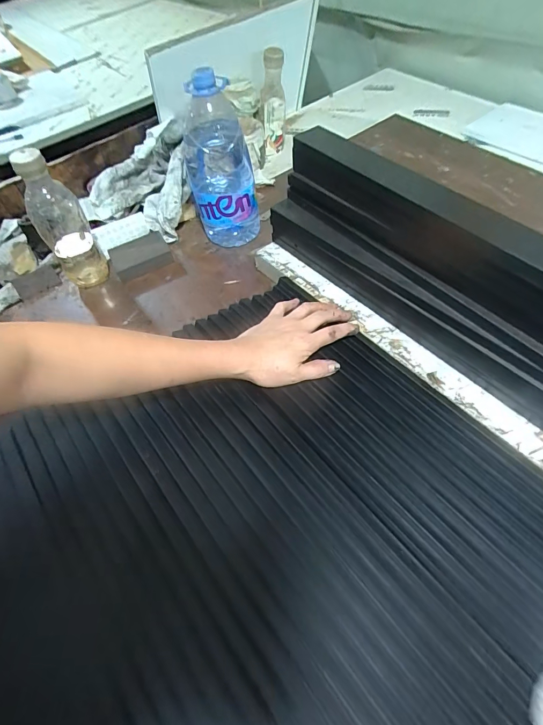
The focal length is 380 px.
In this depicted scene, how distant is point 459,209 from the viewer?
34.6 cm

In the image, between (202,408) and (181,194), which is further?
(181,194)

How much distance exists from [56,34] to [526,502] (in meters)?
2.240

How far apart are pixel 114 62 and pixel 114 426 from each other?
4.837 ft

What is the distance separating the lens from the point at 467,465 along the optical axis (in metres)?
0.384

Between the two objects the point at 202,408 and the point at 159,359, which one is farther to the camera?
the point at 202,408

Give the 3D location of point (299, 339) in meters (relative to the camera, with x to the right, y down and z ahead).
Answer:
(0.034, -0.028, 0.448)

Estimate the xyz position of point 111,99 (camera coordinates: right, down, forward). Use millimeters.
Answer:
(-500, -820, 1171)

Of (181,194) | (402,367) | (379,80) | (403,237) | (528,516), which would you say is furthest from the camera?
(379,80)

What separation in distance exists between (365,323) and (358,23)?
85.1 cm

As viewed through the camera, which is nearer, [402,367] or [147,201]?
[402,367]

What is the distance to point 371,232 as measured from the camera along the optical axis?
441mm

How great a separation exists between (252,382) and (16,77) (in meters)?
1.420

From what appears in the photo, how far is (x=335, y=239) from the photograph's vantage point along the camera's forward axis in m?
0.477

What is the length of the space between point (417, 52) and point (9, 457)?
114.9 centimetres

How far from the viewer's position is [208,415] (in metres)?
0.443

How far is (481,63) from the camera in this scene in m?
0.914

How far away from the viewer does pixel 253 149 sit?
754mm

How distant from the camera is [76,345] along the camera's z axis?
358 millimetres

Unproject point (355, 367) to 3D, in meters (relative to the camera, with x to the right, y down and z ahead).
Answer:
(0.103, 0.006, 0.460)

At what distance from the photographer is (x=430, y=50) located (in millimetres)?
880

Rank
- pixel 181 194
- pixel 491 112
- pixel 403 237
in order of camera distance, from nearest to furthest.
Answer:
pixel 403 237, pixel 181 194, pixel 491 112

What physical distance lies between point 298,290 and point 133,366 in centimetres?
26.8
